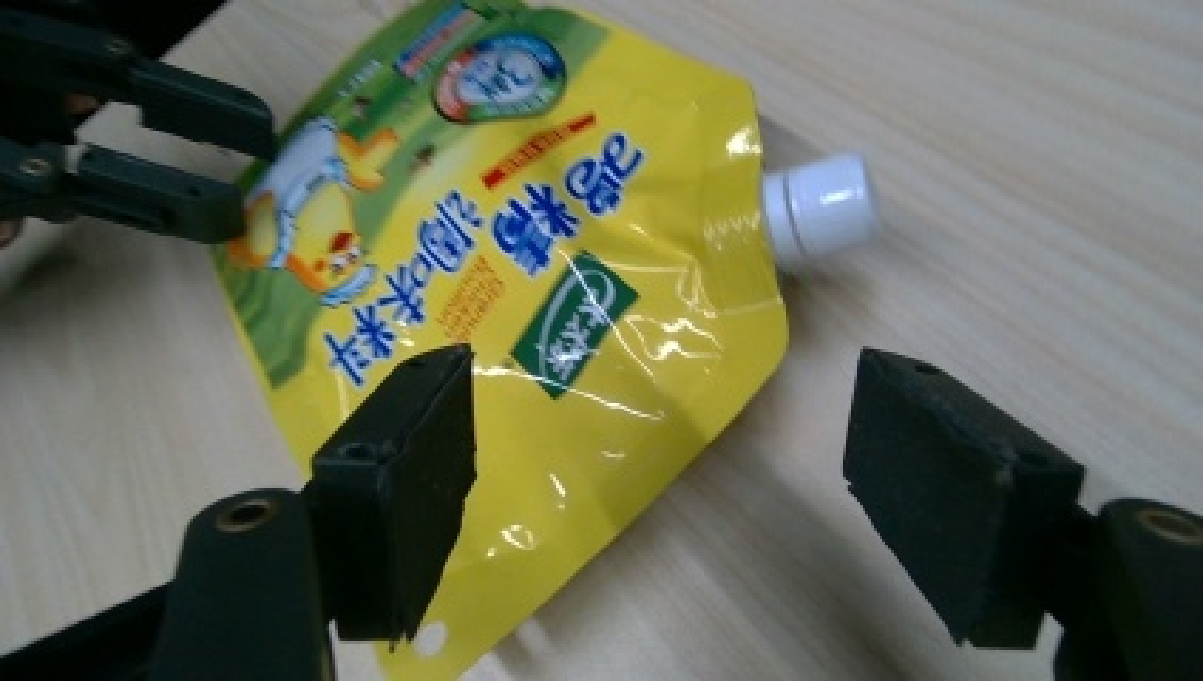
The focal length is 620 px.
Q1. A tool is carried from the white screw cap @ [821, 202] straight over to the thin yellow pouch @ [503, 205]. Does it head left or right in the picture?
A1. left

Q2. Tallying items from right to left across the image, does the thin yellow pouch @ [503, 205] get tallied before the white screw cap @ [821, 202]?
A2. no

